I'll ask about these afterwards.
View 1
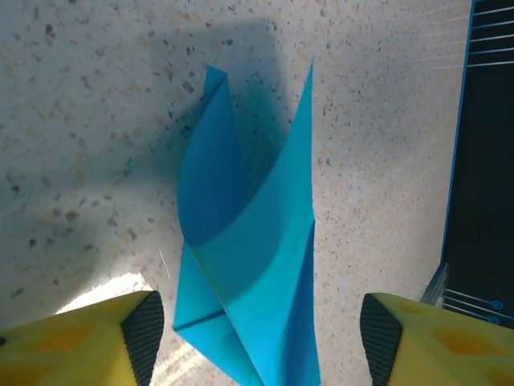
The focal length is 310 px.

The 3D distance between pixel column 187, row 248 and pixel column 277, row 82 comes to 88 mm.
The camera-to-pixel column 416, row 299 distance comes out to 467 mm.
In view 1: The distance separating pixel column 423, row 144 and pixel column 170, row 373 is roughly 347 mm.
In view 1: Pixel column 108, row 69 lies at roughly 93 mm from the camera.
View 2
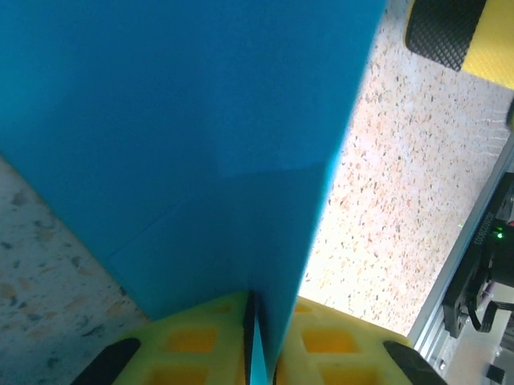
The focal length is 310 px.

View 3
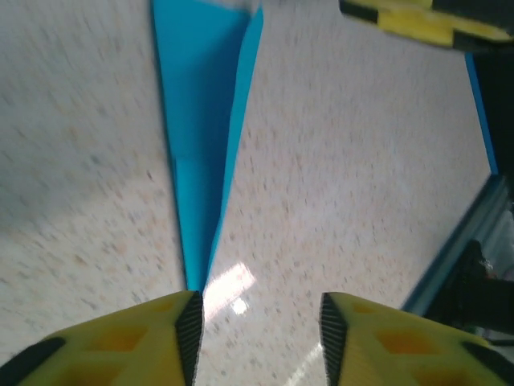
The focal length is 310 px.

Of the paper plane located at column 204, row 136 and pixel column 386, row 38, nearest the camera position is the paper plane located at column 204, row 136.
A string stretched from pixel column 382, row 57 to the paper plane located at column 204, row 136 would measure 253 mm.
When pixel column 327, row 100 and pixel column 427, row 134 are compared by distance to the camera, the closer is pixel column 327, row 100.
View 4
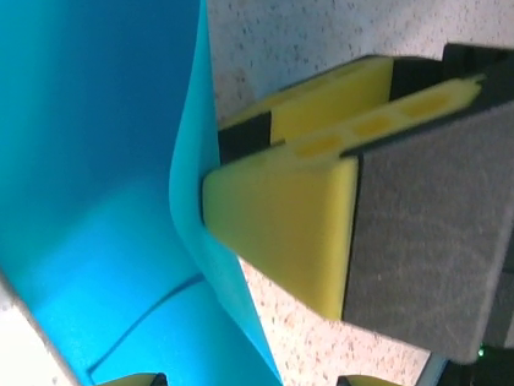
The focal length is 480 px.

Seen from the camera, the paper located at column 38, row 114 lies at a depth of 106 mm.
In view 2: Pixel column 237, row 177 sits 77 mm from the camera.
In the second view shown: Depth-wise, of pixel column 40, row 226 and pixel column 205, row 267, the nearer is pixel column 40, row 226.
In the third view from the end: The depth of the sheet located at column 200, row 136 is 71 mm.
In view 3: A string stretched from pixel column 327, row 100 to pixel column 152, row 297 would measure 218 mm.
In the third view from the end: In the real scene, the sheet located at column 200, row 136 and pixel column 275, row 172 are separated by 19 mm, point to point.
